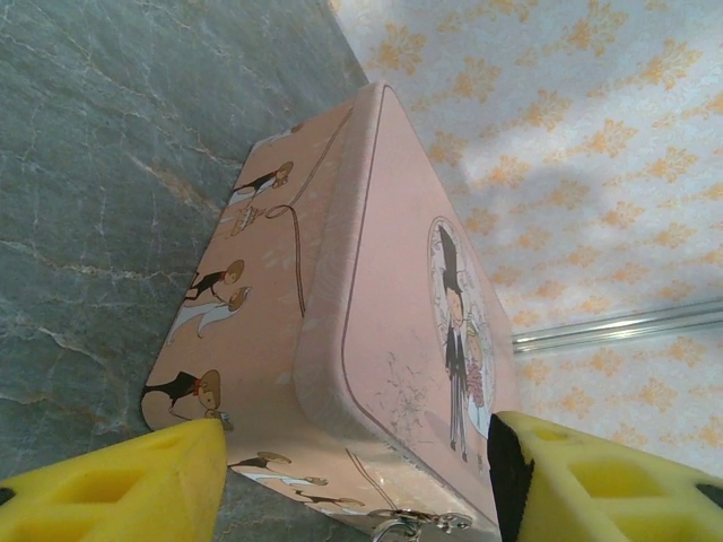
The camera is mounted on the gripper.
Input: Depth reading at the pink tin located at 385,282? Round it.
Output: Close to 16 centimetres.
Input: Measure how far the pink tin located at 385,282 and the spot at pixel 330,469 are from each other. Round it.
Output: Somewhere around 7 centimetres.
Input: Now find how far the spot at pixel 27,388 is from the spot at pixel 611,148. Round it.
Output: About 62 centimetres apart.
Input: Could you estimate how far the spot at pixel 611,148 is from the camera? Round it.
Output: It's roughly 55 centimetres from the lens.
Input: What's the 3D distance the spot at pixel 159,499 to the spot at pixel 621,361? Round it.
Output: About 90 centimetres, straight-line.
